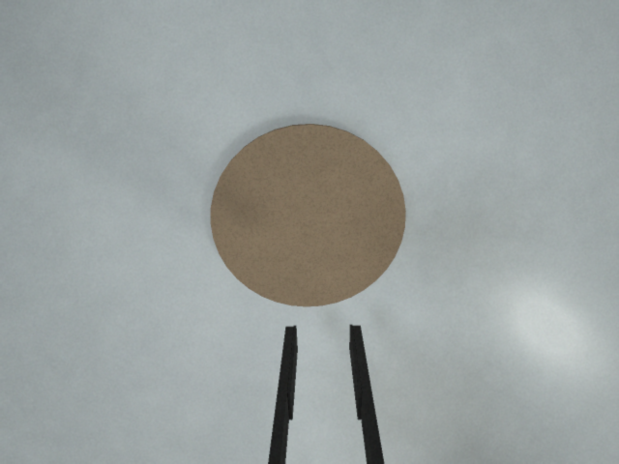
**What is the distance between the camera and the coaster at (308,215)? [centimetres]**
About 17.6 cm

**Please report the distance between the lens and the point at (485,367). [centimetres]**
About 22.3 cm

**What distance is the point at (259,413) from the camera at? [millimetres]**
About 234 mm

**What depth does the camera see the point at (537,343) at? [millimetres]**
About 216 mm

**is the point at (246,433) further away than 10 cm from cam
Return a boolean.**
True

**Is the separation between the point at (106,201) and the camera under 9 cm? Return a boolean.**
False

